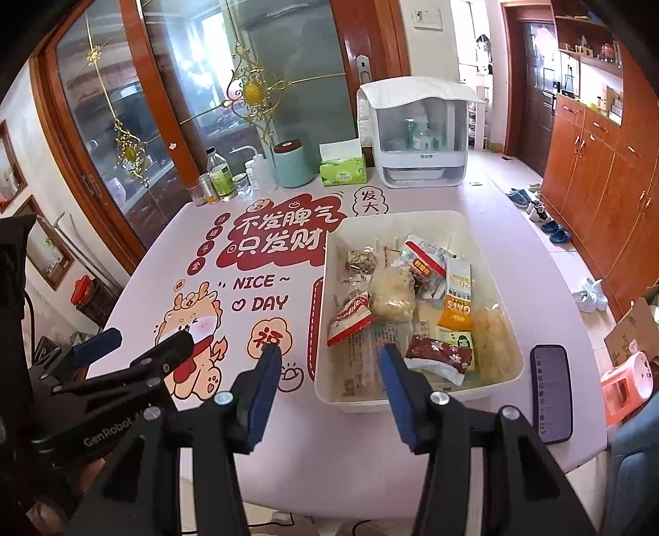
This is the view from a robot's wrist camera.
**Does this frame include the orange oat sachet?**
yes

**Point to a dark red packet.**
<438, 351>

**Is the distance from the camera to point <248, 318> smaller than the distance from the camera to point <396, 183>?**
yes

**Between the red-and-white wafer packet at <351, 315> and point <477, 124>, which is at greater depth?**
point <477, 124>

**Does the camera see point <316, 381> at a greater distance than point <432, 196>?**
no

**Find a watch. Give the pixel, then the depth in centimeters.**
There isn't a watch in this view.

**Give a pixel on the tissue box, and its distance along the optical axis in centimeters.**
<343, 171>, 66.2cm

